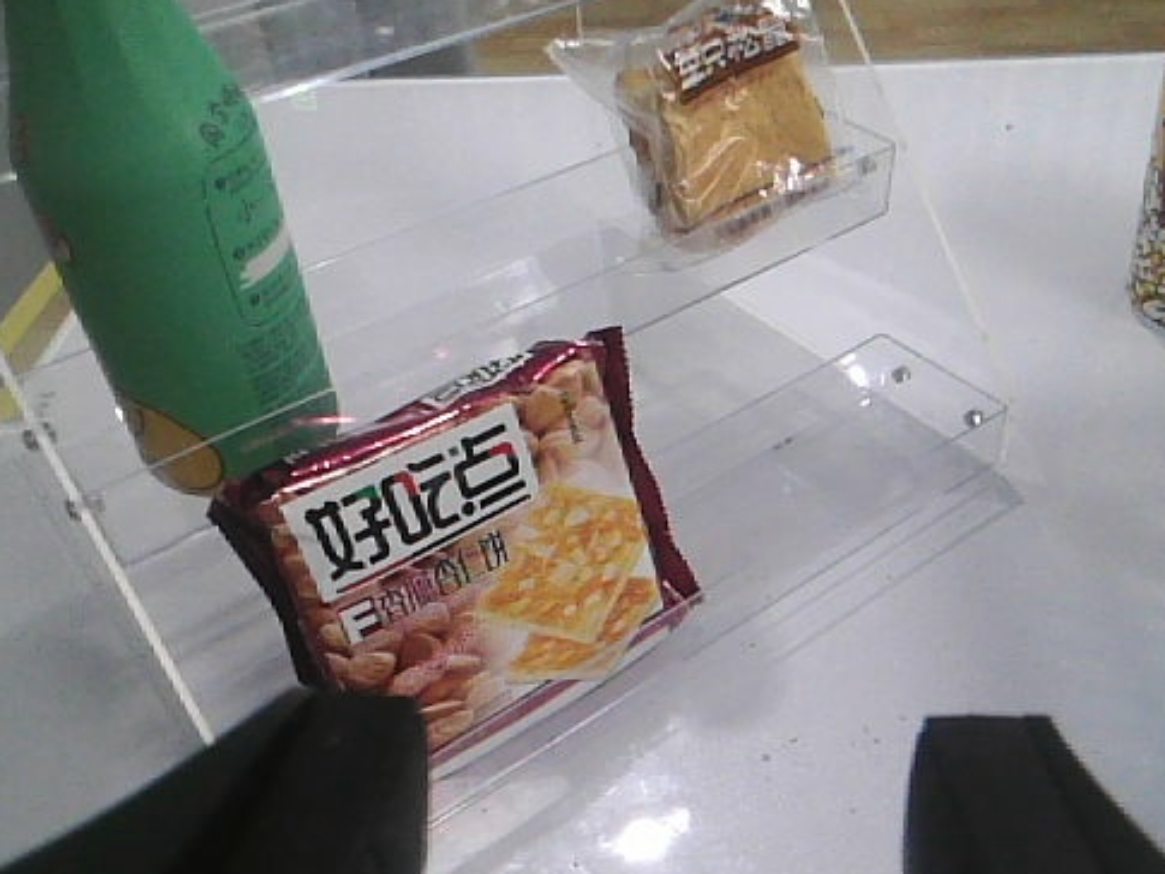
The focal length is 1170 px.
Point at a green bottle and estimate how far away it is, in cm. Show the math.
Position in the image: (157, 217)
Opposite edges: (57, 264), (271, 168)
Span in pixels = sqrt((271 - 57)^2 + (264 - 168)^2) = 235 px
Real span ≈ 6.4 cm
Depth = focal length * real span / span in pixels = 1170 * 6.4 / 235 = 31.9 cm
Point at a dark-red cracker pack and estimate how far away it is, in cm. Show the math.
Position in the image: (469, 553)
Opposite edges: (287, 639), (653, 474)
Span in pixels = sqrt((653 - 287)^2 + (639 - 474)^2) = 401 px
Real span ≈ 13.8 cm
Depth = focal length * real span / span in pixels = 1170 * 13.8 / 401 = 40.3 cm
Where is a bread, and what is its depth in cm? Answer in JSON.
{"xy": [736, 121], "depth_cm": 46.2}
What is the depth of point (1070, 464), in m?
0.535
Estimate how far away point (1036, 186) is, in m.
0.725
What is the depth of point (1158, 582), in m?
0.480
